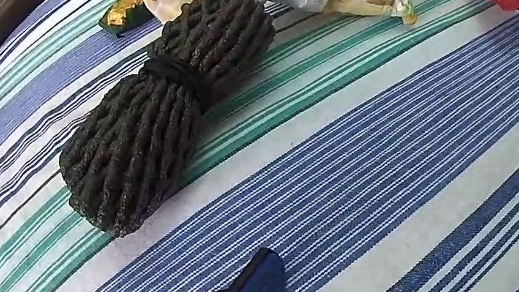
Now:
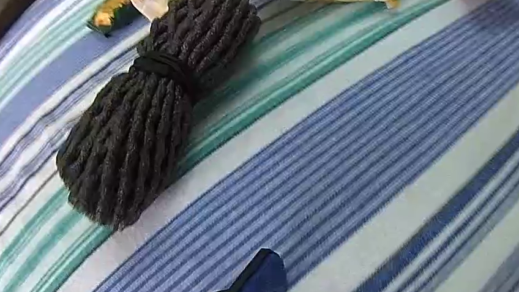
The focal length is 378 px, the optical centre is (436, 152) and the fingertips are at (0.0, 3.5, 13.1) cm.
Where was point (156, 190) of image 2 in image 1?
[160, 197]
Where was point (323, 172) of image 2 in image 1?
[333, 188]
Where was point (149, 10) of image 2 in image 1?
[161, 12]
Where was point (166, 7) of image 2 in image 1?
[179, 10]
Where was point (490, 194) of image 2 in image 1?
[505, 219]
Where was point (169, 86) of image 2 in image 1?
[179, 91]
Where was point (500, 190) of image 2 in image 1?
[515, 215]
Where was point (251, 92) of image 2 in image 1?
[264, 103]
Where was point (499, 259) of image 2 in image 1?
[512, 285]
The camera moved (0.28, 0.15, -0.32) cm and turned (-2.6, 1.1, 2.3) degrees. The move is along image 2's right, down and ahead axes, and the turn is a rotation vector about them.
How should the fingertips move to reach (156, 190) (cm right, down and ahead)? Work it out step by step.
In image 1: (160, 197)
Lens distortion: too large to triangulate
Depth ≈ 10.9 cm
Right of the camera ≈ -10.2 cm
Down from the camera ≈ 1.4 cm
Offset = (right, down, depth) - fingertips = (-10.2, 1.4, 10.9) - (0.0, 3.5, 13.1) = (-10.2, -2.1, -2.2) cm
Between the fingers? no
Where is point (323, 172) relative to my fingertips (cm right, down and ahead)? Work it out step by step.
In image 1: (333, 188)
Lens distortion: small
Corrected for the turn = (333, 188) rotated by (2.6, -1.1, -2.3) degrees = (327, 175)
Parallax in x = 327 - 323 = 4 px, too small to triangulate
Depth ≈ 13.6 cm
Right of the camera ≈ -4.2 cm
Down from the camera ≈ 0.8 cm
Offset = (right, down, depth) - fingertips = (-4.2, 0.8, 13.6) - (0.0, 3.5, 13.1) = (-4.2, -2.7, 0.5) cm
Between the fingers? no
